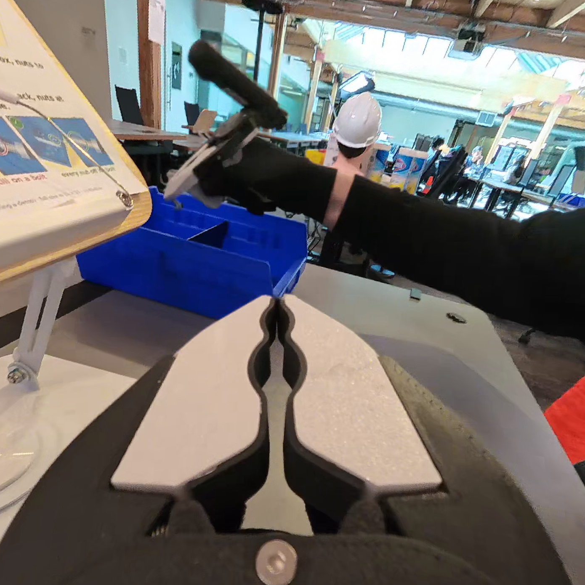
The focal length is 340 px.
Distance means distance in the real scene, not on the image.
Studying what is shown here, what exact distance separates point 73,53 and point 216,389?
22.938 ft

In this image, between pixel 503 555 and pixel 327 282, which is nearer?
pixel 503 555

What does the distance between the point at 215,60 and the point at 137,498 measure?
17.63 inches

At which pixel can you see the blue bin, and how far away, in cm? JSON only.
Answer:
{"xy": [181, 273], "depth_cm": 42.0}

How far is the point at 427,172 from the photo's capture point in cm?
351.2

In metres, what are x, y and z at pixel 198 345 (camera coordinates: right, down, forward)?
(-0.027, 0.016, 0.096)

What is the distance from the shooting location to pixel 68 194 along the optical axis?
209 millimetres

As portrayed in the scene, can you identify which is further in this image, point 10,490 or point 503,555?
point 10,490

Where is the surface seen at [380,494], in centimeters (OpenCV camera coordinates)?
(1.6, 3.7, 5.9)

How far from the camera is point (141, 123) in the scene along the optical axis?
3.61 meters

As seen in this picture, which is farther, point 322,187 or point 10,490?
point 322,187

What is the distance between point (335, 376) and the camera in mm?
87

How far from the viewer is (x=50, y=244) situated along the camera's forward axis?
0.17 metres

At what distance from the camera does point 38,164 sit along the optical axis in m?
0.20

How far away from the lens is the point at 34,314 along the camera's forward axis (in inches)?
9.75

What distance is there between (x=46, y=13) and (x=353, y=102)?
5976 mm

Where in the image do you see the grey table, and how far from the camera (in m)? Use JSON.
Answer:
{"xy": [421, 343], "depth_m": 0.500}

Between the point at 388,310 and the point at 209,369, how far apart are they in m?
0.52

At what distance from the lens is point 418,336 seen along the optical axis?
1.686ft
